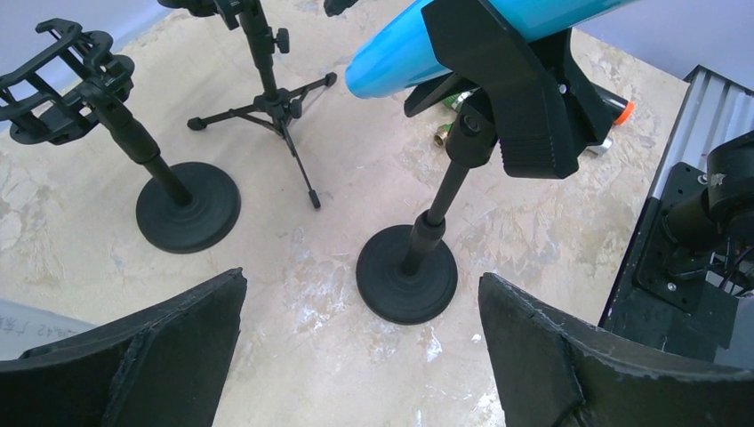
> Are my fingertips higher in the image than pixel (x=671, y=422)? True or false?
True
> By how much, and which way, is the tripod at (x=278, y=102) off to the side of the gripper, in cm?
Left 11 centimetres
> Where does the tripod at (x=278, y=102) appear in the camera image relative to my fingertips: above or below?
Above
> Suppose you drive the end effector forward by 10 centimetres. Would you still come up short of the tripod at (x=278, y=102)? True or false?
True
